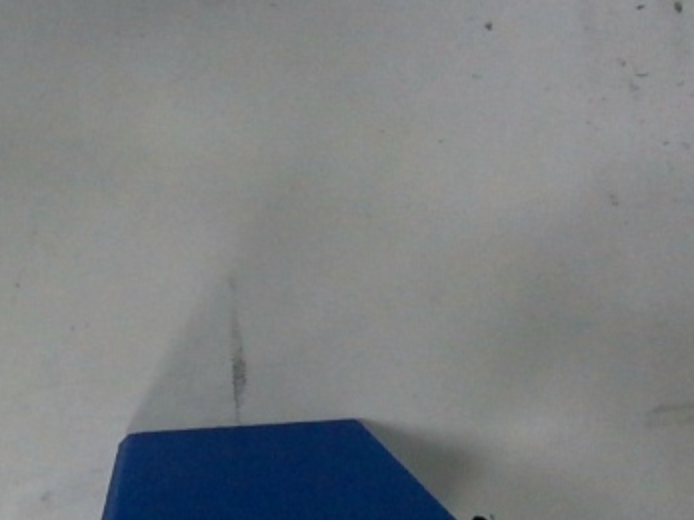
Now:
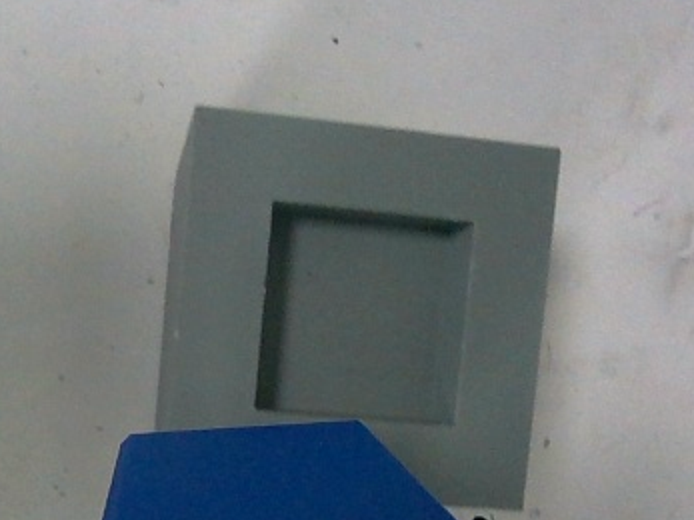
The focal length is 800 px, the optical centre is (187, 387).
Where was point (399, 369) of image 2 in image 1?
out of view
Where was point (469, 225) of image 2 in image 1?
out of view
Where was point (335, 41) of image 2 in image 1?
out of view
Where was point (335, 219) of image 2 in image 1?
out of view
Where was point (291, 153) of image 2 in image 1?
out of view
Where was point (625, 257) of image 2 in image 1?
out of view
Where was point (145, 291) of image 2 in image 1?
out of view
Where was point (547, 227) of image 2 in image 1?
out of view
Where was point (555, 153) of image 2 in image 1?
out of view
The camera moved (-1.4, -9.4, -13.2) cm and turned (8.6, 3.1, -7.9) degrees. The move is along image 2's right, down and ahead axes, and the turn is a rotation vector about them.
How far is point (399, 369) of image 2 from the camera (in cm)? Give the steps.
Match in image 1: out of view, so can't triangulate
Depth by eye ≈ 20.0 cm
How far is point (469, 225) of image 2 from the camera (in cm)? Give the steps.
Match in image 1: out of view, so can't triangulate
Depth by eye ≈ 19.1 cm
